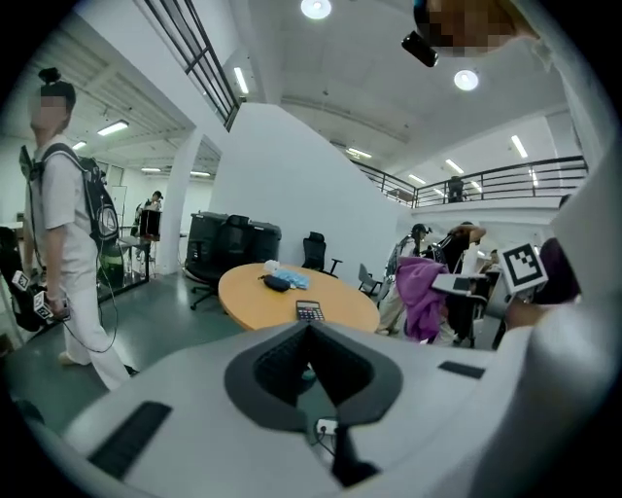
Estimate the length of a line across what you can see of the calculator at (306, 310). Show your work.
True size ≈ 11.3 cm
Endpoints: (295, 310), (321, 310)
Apparent size = 321 - 295 = 26 px
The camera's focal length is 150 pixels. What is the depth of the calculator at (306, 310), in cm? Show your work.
Depth = focal length * true size / apparent size = 150 * 11.3 / 26 = 65.2 cm
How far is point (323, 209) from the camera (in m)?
2.777
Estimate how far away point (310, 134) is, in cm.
253.7
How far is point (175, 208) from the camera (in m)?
1.681
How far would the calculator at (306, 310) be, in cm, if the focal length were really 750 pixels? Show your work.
Depth = focal length * true size / apparent size = 750 * 11.3 / 26 = 326.0 cm
